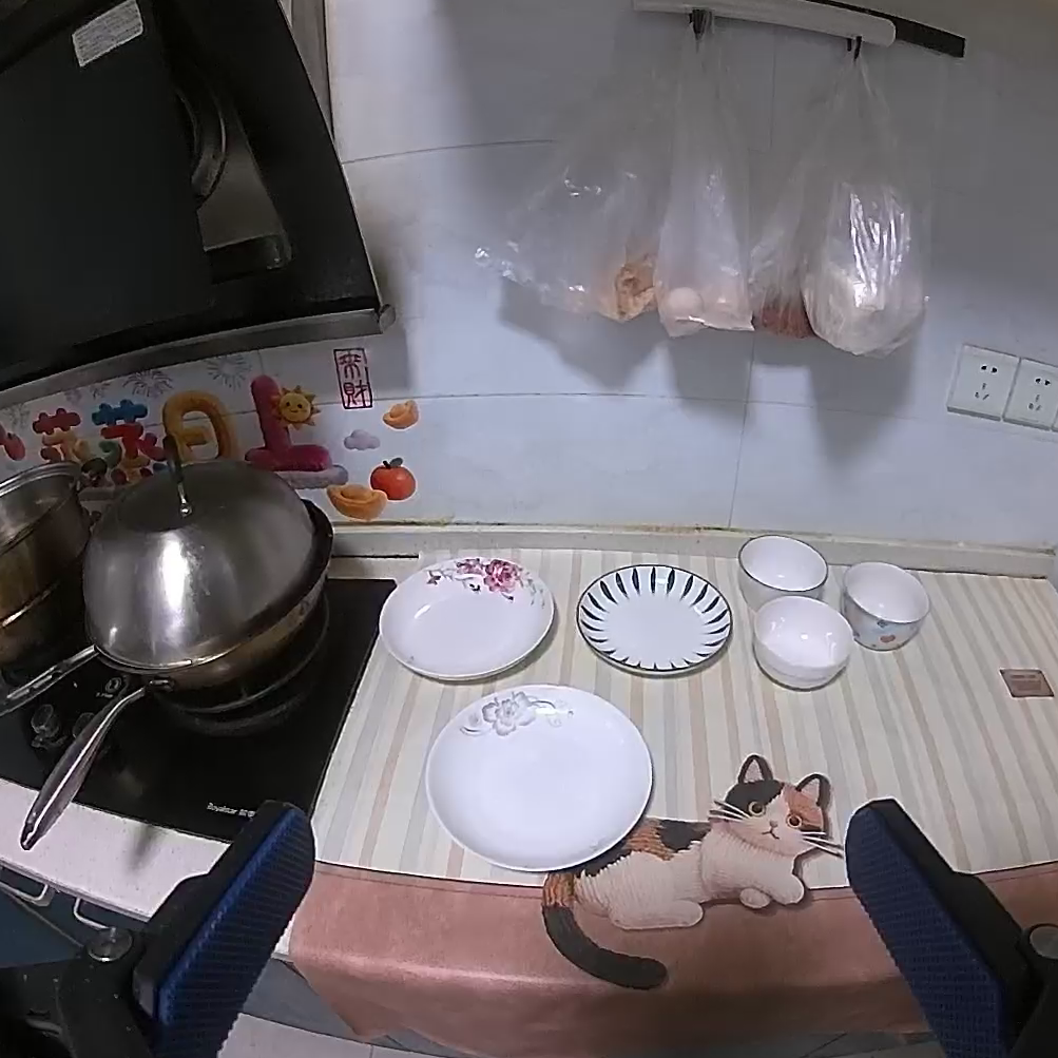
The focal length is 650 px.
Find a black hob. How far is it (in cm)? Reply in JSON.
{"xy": [160, 772], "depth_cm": 60.0}
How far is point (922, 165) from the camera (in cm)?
48.4
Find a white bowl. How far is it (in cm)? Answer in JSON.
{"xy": [805, 638], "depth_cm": 71.6}
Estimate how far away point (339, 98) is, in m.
0.481
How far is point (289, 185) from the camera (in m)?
0.446
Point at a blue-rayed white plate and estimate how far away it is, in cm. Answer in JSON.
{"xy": [653, 619], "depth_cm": 77.4}
